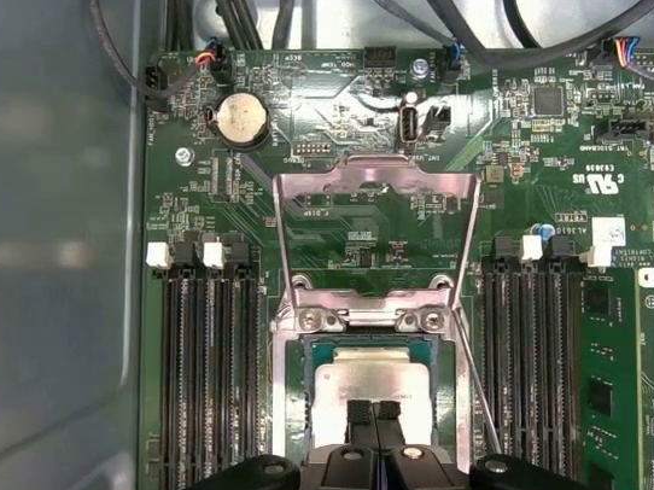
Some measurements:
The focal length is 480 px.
(1) How far does the cpu @ x=368, y=366 lie from the point of view of this shot in centimetres?
Solution: ~17.8 cm
(2) What distance is there between the cpu @ x=368, y=366 and the point at x=506, y=368 in centimetres?
Solution: ~5.3 cm
(3) Need to know the nearer one: the point at x=82, y=296 or the point at x=191, y=94.
Solution: The point at x=82, y=296
